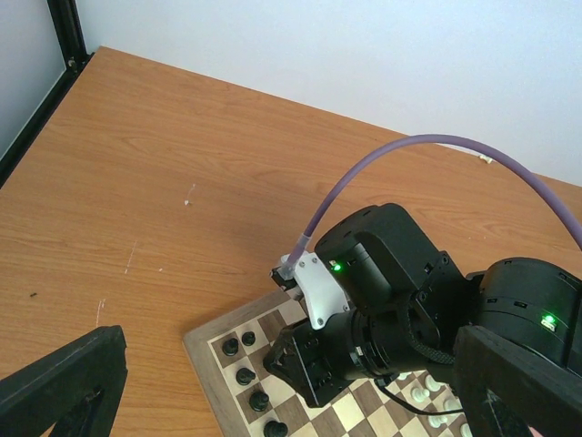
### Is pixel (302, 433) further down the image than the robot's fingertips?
Yes.

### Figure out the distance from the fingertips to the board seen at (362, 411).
36.4 cm.

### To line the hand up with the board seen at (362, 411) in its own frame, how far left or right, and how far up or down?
Right by 8.3 cm / down by 29.3 cm.

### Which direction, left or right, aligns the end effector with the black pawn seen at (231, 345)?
Left.

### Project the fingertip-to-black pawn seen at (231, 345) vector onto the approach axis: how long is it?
21.5 cm.

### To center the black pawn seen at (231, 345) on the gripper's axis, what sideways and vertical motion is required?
Left by 6.2 cm / down by 20.8 cm.

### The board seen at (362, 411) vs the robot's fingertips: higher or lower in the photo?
Lower.

